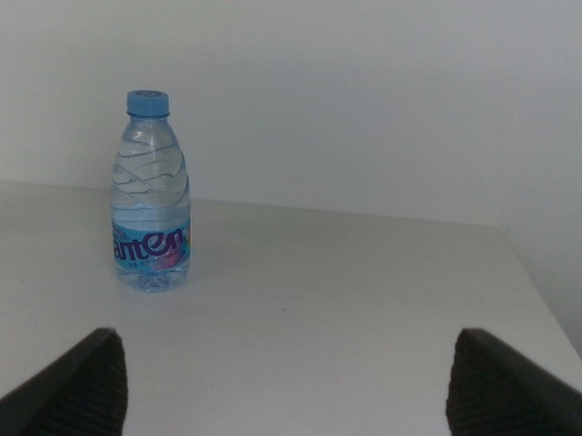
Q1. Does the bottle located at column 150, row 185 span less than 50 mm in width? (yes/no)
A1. no

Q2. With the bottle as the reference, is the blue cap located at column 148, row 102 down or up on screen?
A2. up

